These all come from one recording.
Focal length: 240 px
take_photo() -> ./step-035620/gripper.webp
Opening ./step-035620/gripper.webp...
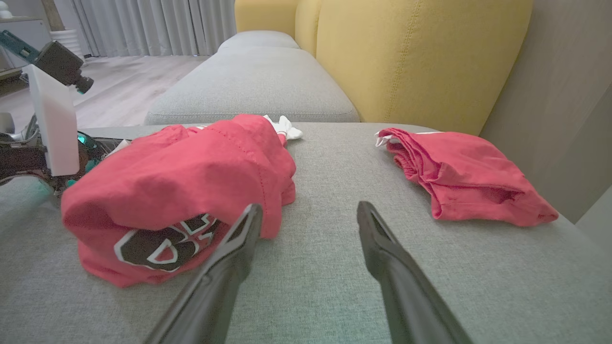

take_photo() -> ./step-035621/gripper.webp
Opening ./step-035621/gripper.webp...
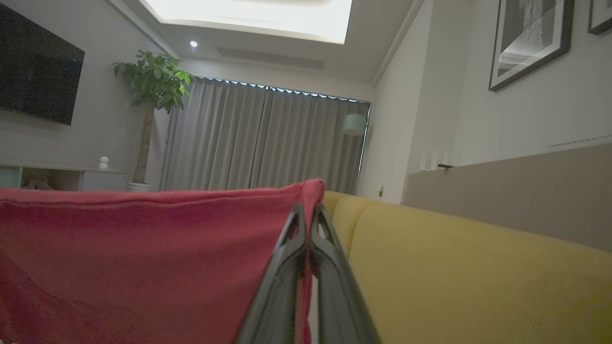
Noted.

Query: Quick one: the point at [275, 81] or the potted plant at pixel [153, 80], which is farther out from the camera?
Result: The point at [275, 81].
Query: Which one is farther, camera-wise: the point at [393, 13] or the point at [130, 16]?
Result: The point at [130, 16].
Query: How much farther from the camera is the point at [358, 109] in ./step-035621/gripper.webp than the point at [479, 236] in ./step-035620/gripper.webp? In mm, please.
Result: 3122 mm.
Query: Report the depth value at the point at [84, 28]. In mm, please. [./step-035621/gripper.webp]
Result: Around 2056 mm.
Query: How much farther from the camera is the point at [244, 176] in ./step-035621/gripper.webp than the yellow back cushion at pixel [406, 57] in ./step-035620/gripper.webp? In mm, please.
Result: 2924 mm.
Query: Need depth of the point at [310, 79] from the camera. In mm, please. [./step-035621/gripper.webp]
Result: Around 3313 mm.
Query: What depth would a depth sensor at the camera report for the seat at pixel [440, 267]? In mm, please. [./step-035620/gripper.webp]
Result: Around 183 mm.
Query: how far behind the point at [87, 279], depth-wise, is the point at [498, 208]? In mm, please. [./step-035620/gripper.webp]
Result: Around 54 mm.
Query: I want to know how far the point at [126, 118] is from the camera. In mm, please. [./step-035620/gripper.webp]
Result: Around 1330 mm.
